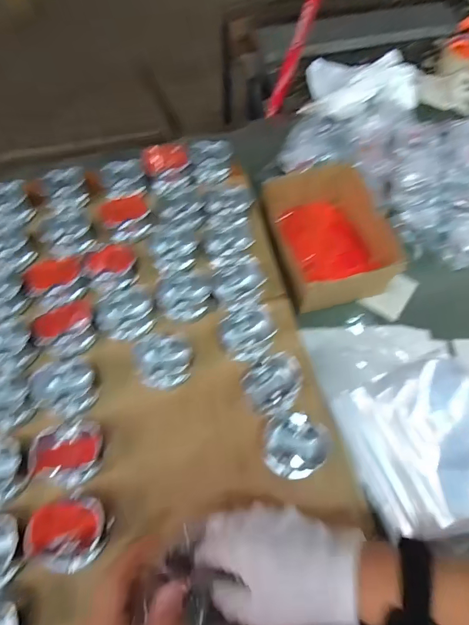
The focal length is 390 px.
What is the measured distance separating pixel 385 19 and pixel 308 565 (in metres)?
1.099

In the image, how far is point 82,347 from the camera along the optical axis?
0.495 m

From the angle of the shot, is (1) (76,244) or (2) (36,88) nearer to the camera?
(1) (76,244)

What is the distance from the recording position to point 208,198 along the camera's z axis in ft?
1.919

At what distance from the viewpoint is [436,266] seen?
0.650 m

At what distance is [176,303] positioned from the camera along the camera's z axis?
0.509 meters

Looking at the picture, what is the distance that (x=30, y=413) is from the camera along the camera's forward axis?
46.3cm

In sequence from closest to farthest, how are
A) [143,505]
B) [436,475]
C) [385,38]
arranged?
[143,505], [436,475], [385,38]

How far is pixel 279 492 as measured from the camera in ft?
1.446

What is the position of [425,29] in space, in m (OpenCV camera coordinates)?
(0.441, -0.652, 0.888)

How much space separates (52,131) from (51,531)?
1.799m

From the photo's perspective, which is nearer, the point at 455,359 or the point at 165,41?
the point at 455,359

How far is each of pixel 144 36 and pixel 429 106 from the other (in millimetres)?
1518

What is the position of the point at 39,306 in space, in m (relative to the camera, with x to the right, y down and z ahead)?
(-0.257, -0.008, 0.509)

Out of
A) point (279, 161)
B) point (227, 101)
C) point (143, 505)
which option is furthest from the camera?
point (227, 101)

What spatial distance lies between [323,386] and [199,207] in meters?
0.314

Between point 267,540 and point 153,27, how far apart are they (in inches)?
83.29

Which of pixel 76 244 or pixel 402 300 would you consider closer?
pixel 76 244

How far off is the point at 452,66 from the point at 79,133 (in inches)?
61.30

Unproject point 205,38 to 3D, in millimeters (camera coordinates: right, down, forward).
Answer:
(-141, -1325, 1862)

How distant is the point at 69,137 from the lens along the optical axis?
1.776 meters

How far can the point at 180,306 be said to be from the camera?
1.667 feet

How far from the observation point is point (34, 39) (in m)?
1.610
